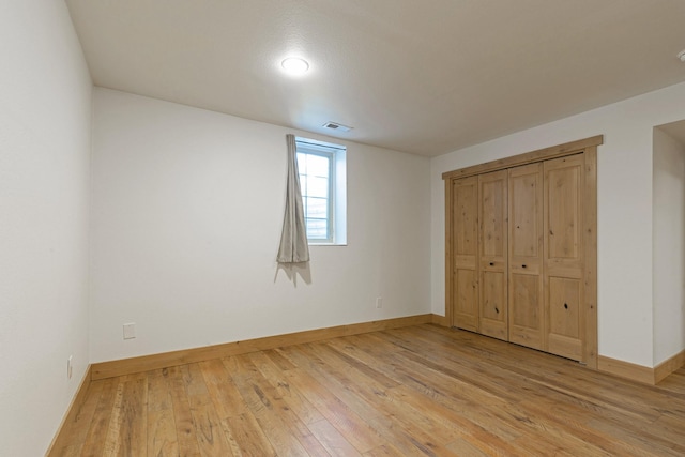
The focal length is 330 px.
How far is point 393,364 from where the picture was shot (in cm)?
304

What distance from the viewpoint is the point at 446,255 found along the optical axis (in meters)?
4.54

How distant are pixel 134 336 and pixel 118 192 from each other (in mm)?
1238

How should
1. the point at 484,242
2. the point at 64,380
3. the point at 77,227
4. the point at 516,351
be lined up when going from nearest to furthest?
1. the point at 64,380
2. the point at 77,227
3. the point at 516,351
4. the point at 484,242

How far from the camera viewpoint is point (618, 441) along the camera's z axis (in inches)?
73.1

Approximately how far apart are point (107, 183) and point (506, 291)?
164 inches

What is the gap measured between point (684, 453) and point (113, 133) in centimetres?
440

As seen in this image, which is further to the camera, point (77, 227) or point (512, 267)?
point (512, 267)

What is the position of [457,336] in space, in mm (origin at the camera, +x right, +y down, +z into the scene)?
(1414, 1329, 4008)

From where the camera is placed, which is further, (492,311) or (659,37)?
(492,311)

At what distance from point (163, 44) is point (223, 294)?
7.04 feet

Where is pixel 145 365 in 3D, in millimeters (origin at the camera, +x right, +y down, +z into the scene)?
(-1697, 1178, 2803)

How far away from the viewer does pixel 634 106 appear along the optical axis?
2799 millimetres

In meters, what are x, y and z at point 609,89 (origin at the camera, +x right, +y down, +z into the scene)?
(2.17, -1.13, 2.65)

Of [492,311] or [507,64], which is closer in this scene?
[507,64]

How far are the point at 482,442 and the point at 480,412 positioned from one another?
1.15ft

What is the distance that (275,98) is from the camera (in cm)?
290

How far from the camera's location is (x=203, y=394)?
2393 mm

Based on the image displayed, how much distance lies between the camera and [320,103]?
297 centimetres

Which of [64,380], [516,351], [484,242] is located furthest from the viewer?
[484,242]

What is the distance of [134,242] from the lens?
2.82 metres

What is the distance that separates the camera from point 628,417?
2.12 meters

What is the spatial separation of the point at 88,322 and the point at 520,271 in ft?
13.6
